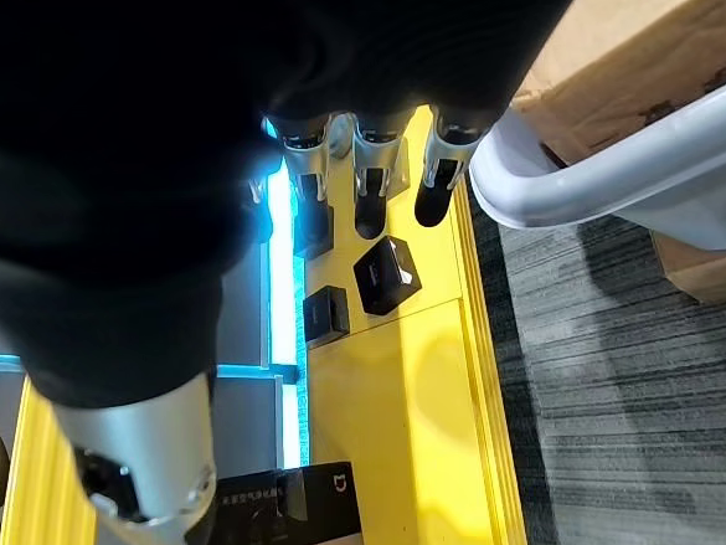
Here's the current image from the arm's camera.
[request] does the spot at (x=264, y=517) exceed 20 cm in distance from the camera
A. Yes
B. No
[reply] A
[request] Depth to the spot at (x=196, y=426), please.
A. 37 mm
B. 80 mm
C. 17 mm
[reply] B
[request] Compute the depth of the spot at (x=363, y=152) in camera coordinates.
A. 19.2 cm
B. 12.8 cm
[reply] B
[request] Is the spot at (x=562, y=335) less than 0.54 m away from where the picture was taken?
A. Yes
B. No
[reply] B
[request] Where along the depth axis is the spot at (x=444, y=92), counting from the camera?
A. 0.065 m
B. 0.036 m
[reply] A
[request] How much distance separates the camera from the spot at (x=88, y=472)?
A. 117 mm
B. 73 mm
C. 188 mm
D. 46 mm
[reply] B
